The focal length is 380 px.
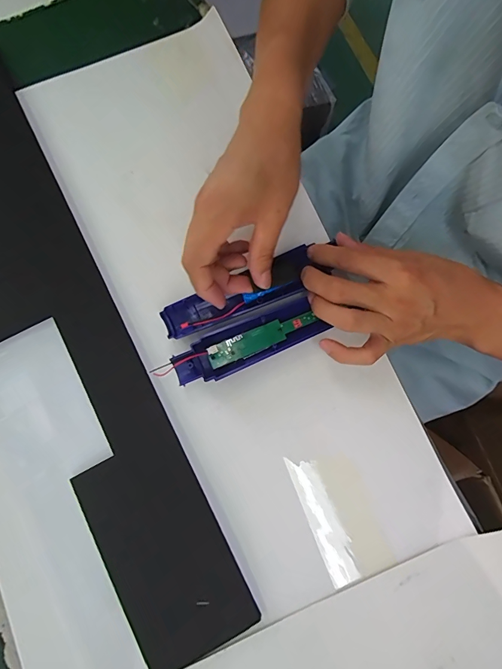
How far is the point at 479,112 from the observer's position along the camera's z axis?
25.8cm

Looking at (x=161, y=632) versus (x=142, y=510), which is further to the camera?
(x=142, y=510)

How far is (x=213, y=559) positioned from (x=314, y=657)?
21.2cm

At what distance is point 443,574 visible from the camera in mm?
303

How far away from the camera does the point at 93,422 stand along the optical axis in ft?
1.160

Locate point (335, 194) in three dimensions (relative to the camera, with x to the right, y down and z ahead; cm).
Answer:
(10.8, -18.0, 48.3)

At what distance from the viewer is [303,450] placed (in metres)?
0.348

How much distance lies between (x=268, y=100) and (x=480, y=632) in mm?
429

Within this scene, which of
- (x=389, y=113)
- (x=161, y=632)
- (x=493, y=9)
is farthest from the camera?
(x=161, y=632)

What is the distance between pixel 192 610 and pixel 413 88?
0.564 m

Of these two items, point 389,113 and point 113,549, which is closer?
point 389,113

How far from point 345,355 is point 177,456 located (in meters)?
0.339

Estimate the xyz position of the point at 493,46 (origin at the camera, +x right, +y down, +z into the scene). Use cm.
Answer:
(15.5, -18.5, 23.8)

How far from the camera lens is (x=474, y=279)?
0.960ft

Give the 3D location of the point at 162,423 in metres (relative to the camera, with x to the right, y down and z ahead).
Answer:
(-0.126, 0.127, 0.547)

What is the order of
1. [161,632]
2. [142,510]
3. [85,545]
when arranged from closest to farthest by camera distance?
[85,545] → [161,632] → [142,510]

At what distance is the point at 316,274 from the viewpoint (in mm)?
302

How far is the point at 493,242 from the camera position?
30.8 cm

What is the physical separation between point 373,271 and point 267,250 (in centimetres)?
8.3

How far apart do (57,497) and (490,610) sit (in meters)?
0.363

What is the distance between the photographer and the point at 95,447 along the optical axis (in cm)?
35.1

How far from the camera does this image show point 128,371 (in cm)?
52.4

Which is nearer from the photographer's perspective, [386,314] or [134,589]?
[386,314]
